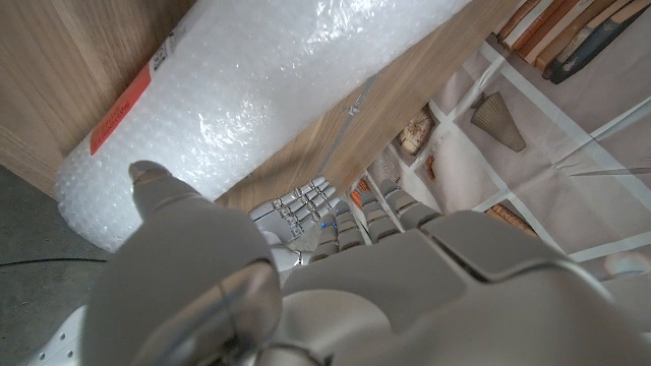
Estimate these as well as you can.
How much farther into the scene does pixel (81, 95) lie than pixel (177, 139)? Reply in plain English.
Roughly 3.0 centimetres farther from the camera.
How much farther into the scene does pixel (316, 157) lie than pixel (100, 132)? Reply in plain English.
Roughly 36.9 centimetres farther from the camera.
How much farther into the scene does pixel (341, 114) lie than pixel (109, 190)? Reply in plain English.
Roughly 24.4 centimetres farther from the camera.
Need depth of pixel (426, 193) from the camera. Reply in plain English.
Its depth is about 69.9 centimetres.
